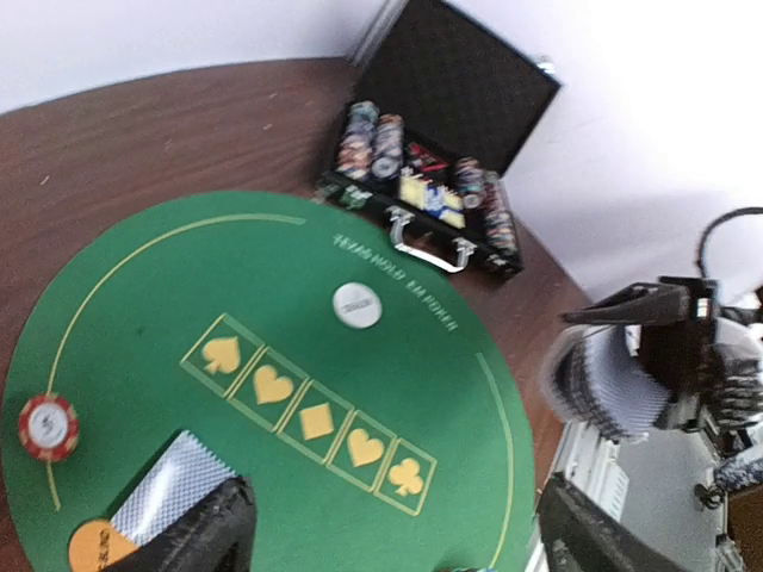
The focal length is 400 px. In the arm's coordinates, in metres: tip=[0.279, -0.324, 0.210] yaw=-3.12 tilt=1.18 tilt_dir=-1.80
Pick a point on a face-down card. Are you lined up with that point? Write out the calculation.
Face-down card: pixel (173, 489)
Where the gripper would land, going straight down: (251, 533)
Error right in the picture ≈ -0.058 m
Error up in the picture ≈ 0.018 m
Picture right, in the arm's axes = (cos(yaw), sin(yaw)) = (cos(-3.12), sin(-3.12)) = (-1.000, -0.022)
Picture up, in the arm's axes = (-sin(yaw), cos(yaw)) = (0.022, -1.000)
Move = error right × picture right + error up × picture up = -0.058 × (-1.000, -0.022) + 0.018 × (0.022, -1.000) = (0.058, -0.017) m
New position = tip + move = (0.279, -0.324) + (0.058, -0.017) = (0.337, -0.341) m
Length of the move = √(0.058² + (-0.017)²) = 0.060 m
Lined up (within 0.02 m)? 0.060 ≥ 0.02, so no
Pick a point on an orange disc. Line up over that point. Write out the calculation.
Orange disc: pixel (94, 548)
Where the gripper would land, going straight down: (251, 533)
Error right in the picture ≈ -0.102 m
Error up in the picture ≈ -0.036 m
Picture right, in the arm's axes = (cos(yaw), sin(yaw)) = (cos(-3.12), sin(-3.12)) = (-1.000, -0.022)
Picture up, in the arm's axes = (-sin(yaw), cos(yaw)) = (0.022, -1.000)
Move = error right × picture right + error up × picture up = -0.102 × (-1.000, -0.022) + (-0.036) × (0.022, -1.000) = (0.101, 0.038) m
New position = tip + move = (0.279, -0.324) + (0.101, 0.038) = (0.380, -0.286) m
Length of the move = √(0.101² + 0.038²) = 0.108 m
Lined up to begin with (within 0.02 m)? 0.108 ≥ 0.02, so no
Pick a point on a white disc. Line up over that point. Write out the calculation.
White disc: pixel (357, 305)
Where the gripper would land, going straight down: (251, 533)
Error right in the picture ≈ 0.065 m
Error up in the picture ≈ 0.215 m
Picture right, in the arm's axes = (cos(yaw), sin(yaw)) = (cos(-3.12), sin(-3.12)) = (-1.000, -0.022)
Picture up, in the arm's axes = (-sin(yaw), cos(yaw)) = (0.022, -1.000)
Move = error right × picture right + error up × picture up = 0.065 × (-1.000, -0.022) + 0.215 × (0.022, -1.000) = (-0.060, -0.216) m
New position = tip + move = (0.279, -0.324) + (-0.060, -0.216) = (0.219, -0.540) m
Length of the move = √((-0.060)² + (-0.216)²) = 0.224 m
Lined up to begin with (within 0.02 m)? 0.224 ≥ 0.02, so no
